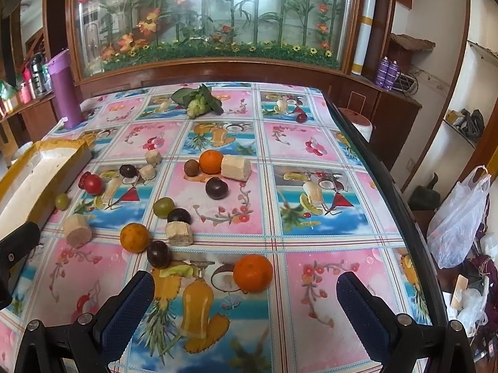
> Tell me if the orange seen at (252, 274) is up or down from the chunk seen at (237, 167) in this photo.
[A] up
[B] down
B
> Is a gripper opening of 3 inches wide enough to fit around the orange seen at (252, 274)?
[A] No
[B] Yes
B
> Does the orange seen at (252, 274) lie closer to the camera than the chunk, or farther from it?
[A] closer
[B] farther
A
